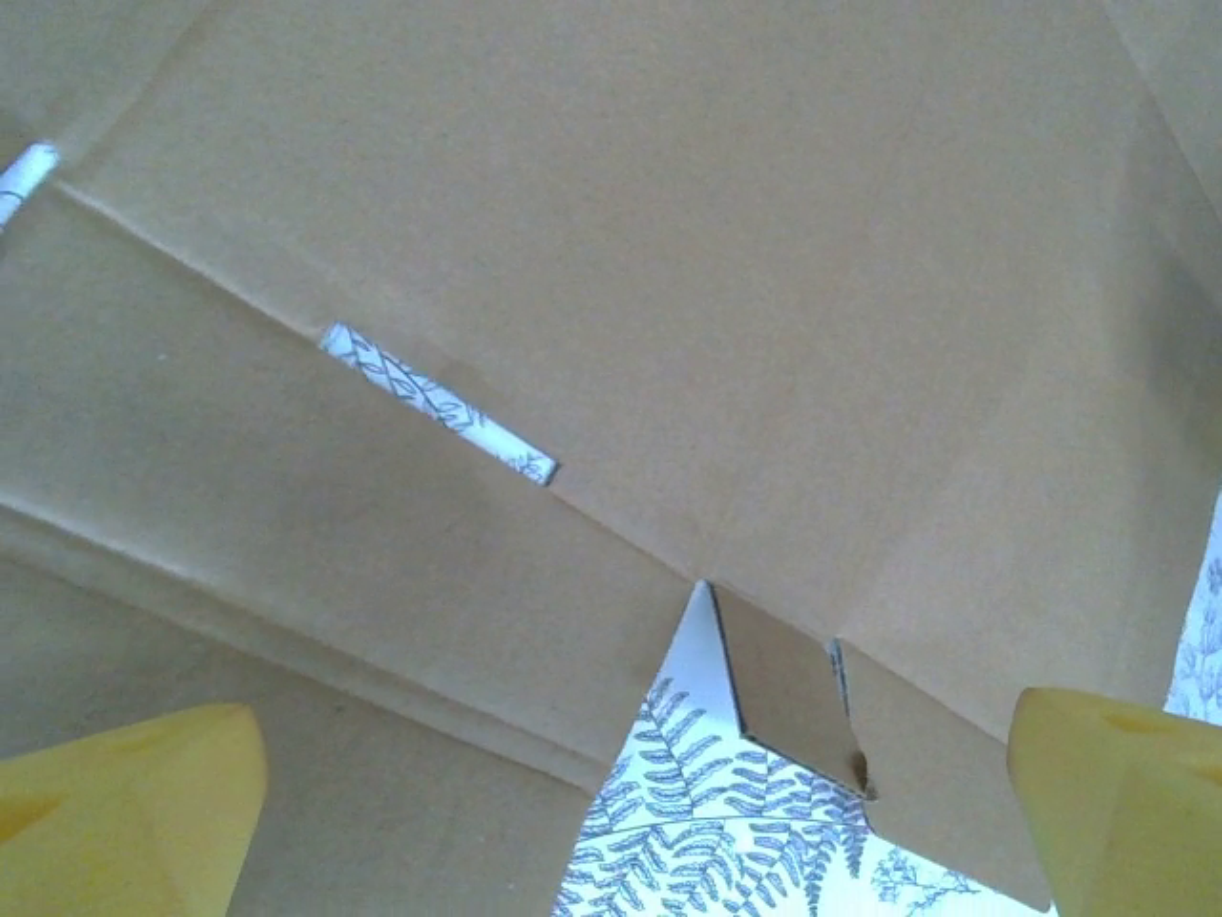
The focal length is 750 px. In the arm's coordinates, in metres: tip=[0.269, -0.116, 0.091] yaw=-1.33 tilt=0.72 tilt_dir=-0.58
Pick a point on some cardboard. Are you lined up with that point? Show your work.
Cardboard: at (842, 287)
Going straight down, the gripper lands at: (436, 626)
Error right in the image ≈ 0.123 m
Error up in the image ≈ 0.086 m
Image right, in the arm's axes = (cos(yaw), sin(yaw)) = (cos(-1.33), sin(-1.33)) = (0.238, -0.971)
Image up, in the arm's axes = (-sin(yaw), cos(yaw)) = (0.971, 0.238)
Move = error right × image right + error up × image up = 0.123 × (0.238, -0.971) + 0.086 × (0.971, 0.238) = (0.113, -0.099) m
Target = tip + move = (0.269, -0.116) + (0.113, -0.099) = (0.382, -0.215) m
Distance to move = √(0.113² + (-0.099)²) = 0.150 m
Lined up (within 0.02 m)? 0.150 ≥ 0.02, so no
